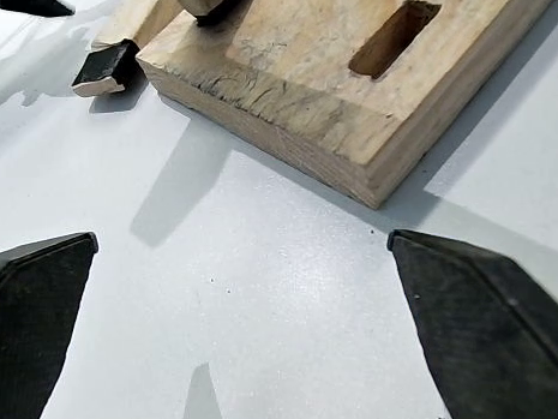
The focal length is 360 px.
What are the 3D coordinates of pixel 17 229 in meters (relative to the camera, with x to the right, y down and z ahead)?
(-0.140, 0.011, 0.184)

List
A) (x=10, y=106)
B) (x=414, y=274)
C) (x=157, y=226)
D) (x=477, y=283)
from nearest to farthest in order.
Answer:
(x=477, y=283) → (x=414, y=274) → (x=157, y=226) → (x=10, y=106)

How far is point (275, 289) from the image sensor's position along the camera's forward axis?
0.127 metres

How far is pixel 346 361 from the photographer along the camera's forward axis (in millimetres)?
110

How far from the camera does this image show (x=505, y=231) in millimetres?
116

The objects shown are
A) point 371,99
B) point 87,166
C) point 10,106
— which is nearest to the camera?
point 371,99

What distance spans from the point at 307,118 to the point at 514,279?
0.080 m

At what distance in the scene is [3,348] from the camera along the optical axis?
58 mm

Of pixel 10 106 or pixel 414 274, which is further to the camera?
pixel 10 106

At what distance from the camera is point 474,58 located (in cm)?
12.6

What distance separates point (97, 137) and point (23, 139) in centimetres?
6.7

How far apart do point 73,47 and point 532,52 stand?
0.289 metres

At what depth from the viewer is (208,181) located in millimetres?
162

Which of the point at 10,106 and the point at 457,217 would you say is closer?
the point at 457,217

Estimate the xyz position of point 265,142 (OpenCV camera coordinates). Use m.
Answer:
(-0.006, -0.028, 0.150)

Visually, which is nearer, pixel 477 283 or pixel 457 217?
pixel 477 283

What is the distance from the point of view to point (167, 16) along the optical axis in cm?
22.3

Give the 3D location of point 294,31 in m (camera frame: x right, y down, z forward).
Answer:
(0.006, -0.072, 0.151)

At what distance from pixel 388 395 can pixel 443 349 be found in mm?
34

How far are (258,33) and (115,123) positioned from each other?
0.101 m

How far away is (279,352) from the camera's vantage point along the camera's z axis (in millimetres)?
116

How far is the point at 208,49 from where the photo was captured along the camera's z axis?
16.6cm

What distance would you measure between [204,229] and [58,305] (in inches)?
2.98
